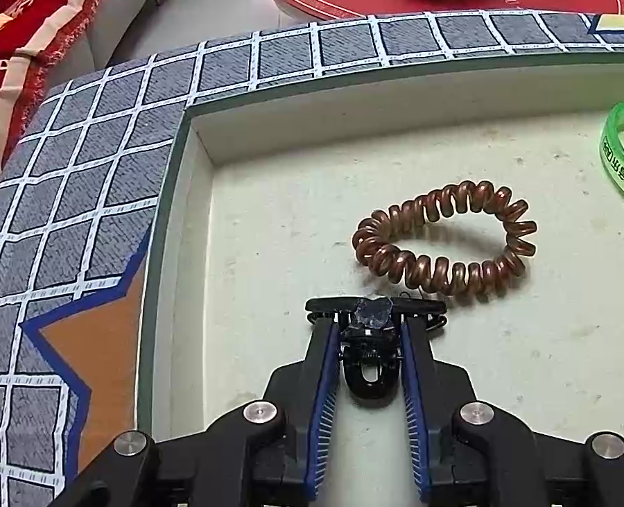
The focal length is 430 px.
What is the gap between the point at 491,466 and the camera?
6.3cm

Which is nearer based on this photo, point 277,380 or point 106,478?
point 106,478

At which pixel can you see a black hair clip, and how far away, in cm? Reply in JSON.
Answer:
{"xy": [368, 358], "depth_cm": 12.0}

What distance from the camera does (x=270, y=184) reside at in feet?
0.596

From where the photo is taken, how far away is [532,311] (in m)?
0.128

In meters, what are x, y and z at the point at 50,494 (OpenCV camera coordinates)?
(-0.105, 0.094, 0.125)

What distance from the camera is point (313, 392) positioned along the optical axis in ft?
0.300

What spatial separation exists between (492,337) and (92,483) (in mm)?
118

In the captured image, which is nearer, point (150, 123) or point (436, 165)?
point (436, 165)

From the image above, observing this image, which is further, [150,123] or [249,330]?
[150,123]

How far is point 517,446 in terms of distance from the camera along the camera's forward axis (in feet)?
0.215

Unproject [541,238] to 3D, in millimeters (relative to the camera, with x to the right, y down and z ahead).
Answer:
(84, -4, 141)

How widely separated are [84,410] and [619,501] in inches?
6.65

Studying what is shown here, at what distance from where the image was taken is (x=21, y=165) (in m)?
0.237

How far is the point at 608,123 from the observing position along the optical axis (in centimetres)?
15.0

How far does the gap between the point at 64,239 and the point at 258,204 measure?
0.108m

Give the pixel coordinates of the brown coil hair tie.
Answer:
(445, 243)

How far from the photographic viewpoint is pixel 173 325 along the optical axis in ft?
0.436

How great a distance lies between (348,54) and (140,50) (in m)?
1.565
